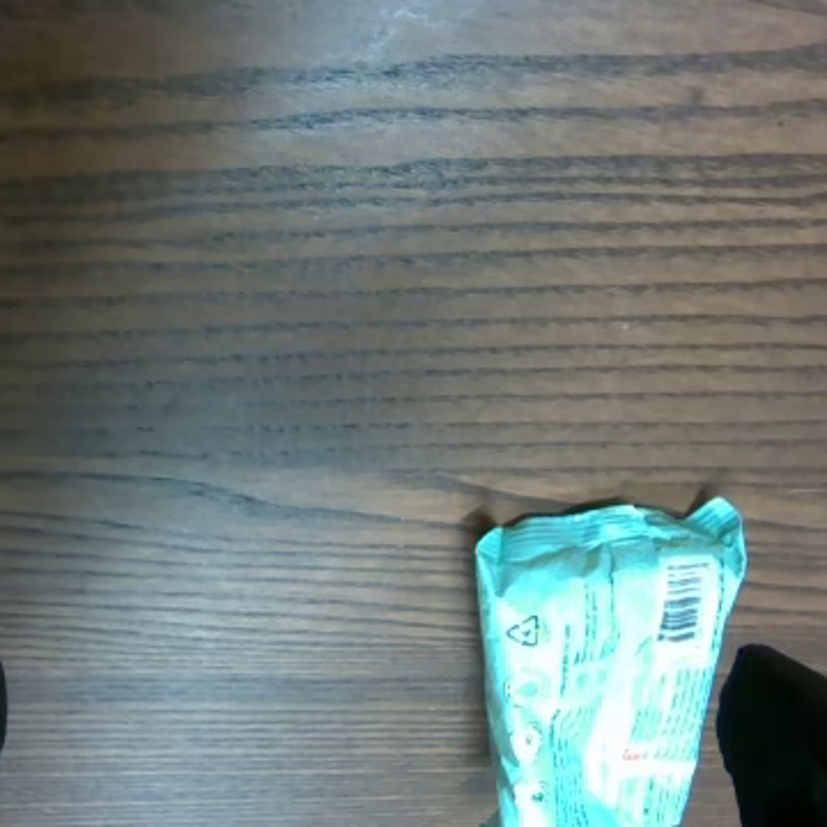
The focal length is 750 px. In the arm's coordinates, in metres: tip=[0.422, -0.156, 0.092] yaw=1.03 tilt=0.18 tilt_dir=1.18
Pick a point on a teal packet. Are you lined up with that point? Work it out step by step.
Teal packet: at (607, 582)
Going straight down, the gripper lands at: (279, 389)
Gap right in the image ≈ 0.085 m
Gap up in the image ≈ -0.054 m
Image right, in the arm's axes = (cos(yaw), sin(yaw)) = (cos(1.03), sin(1.03)) = (0.515, 0.857)
Image up, in the arm's axes = (-sin(yaw), cos(yaw)) = (-0.857, 0.515)
Move = gap right × image right + gap up × image up = 0.085 × (0.515, 0.857) + (-0.054) × (-0.857, 0.515) = (0.090, 0.045) m
New position = tip + move = (0.422, -0.156) + (0.090, 0.045) = (0.512, -0.111) m
Distance to move = √(0.090² + 0.045²) = 0.101 m
Lined up (within 0.02 m)? 0.101 ≥ 0.02, so no
